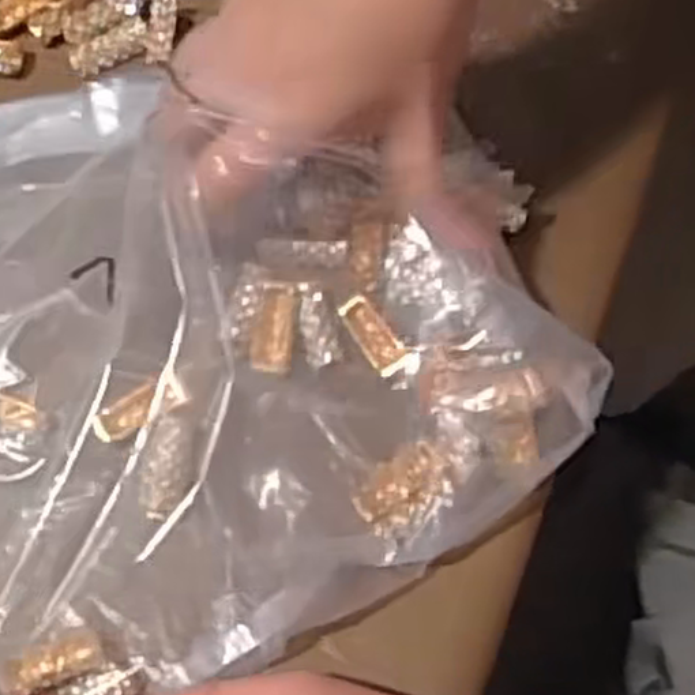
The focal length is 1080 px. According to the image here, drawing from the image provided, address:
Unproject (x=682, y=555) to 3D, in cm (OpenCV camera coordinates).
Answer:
(15.8, 9.9, 51.3)

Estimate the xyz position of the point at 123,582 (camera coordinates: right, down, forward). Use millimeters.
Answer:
(-80, 84, 376)

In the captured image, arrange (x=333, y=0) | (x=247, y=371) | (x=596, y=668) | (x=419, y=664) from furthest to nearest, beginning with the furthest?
(x=596, y=668) → (x=247, y=371) → (x=419, y=664) → (x=333, y=0)

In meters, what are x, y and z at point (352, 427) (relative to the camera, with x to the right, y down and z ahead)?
(0.002, 0.030, 0.397)

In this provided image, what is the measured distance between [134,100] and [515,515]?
0.230 meters

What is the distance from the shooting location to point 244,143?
0.355 m

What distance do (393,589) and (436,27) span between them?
181 millimetres

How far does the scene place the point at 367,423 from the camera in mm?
397

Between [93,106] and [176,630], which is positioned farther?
[93,106]

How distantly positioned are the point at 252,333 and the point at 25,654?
143mm

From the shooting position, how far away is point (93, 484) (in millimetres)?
384

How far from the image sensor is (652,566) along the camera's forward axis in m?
0.522

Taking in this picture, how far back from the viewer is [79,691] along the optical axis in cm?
34.7

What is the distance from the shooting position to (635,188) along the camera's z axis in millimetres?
433

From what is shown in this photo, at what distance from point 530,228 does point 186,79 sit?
14.9 cm

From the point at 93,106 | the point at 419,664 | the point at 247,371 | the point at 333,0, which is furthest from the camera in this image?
the point at 93,106

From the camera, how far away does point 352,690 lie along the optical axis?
33.2cm

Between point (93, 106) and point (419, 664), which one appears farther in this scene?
point (93, 106)

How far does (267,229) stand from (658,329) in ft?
3.072

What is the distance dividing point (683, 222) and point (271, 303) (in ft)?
3.269

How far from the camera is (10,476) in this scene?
0.355 metres

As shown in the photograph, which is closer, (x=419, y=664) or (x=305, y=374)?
(x=419, y=664)

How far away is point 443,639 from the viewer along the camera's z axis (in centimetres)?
36.9
